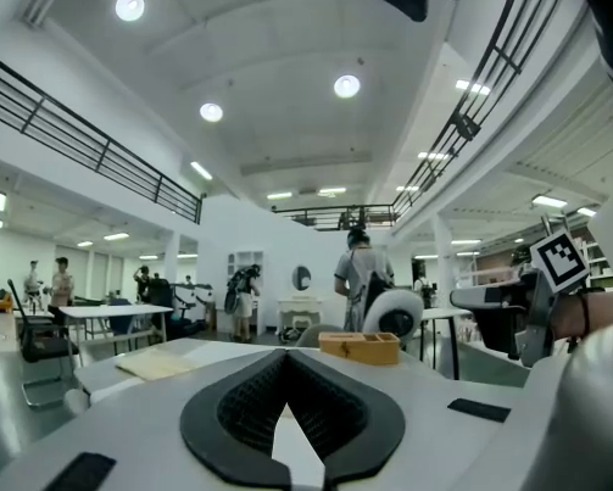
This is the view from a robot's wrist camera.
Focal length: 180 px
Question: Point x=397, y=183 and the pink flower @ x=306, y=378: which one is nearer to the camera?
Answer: pink flower not visible

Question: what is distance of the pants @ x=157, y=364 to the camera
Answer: around 0.45 metres

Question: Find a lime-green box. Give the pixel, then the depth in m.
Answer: not in the image

